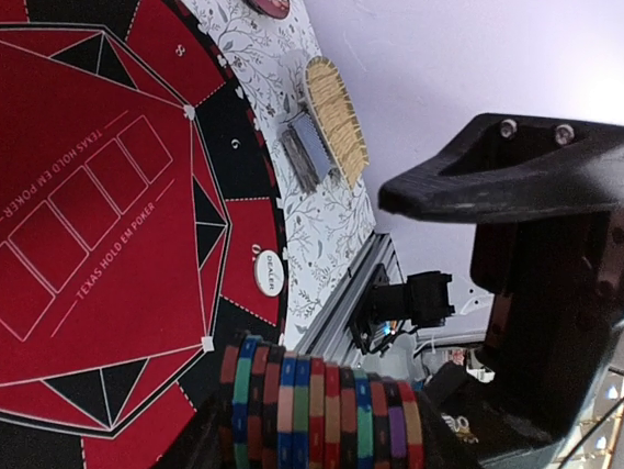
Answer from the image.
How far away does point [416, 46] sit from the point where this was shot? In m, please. 0.632m
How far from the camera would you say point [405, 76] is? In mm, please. 663mm
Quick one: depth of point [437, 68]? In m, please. 0.634m
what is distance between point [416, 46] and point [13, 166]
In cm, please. 67.6cm
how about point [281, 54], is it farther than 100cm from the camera nope
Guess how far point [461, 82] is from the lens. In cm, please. 62.7cm
